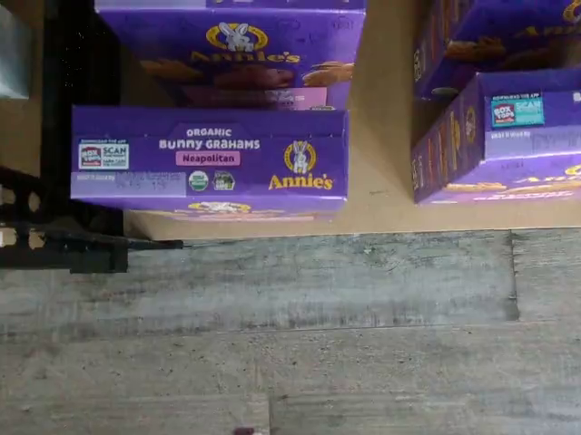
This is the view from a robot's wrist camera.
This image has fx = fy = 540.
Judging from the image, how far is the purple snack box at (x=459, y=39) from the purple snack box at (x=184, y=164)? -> 0.194 meters
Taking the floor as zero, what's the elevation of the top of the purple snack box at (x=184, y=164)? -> 0.277 meters
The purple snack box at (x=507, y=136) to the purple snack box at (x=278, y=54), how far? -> 0.140 meters
